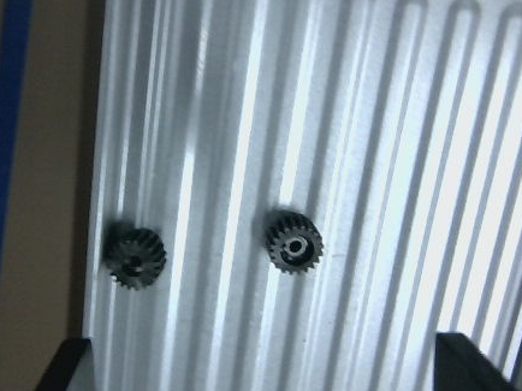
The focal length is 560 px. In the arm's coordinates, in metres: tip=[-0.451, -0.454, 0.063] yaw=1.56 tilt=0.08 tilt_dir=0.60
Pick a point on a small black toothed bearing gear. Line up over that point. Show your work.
Small black toothed bearing gear: pixel (295, 243)
Where the gripper would land: (240, 258)
Offset right in the image ≈ 0.021 m
Offset up in the image ≈ 0.008 m
Image right, in the arm's axes = (cos(yaw), sin(yaw)) = (cos(1.56), sin(1.56)) = (0.011, 1.000)
Image up, in the arm's axes = (-sin(yaw), cos(yaw)) = (-1.000, 0.011)
Move = offset right × image right + offset up × image up = 0.021 × (0.011, 1.000) + 0.008 × (-1.000, 0.011) = (-0.008, 0.021) m
Goal = tip + move = (-0.451, -0.454) + (-0.008, 0.021) = (-0.459, -0.433) m
Distance to move = √((-0.008)² + 0.021²) = 0.022 m
Lined up to begin with (within 0.02 m)? 0.022 ≥ 0.02, so no
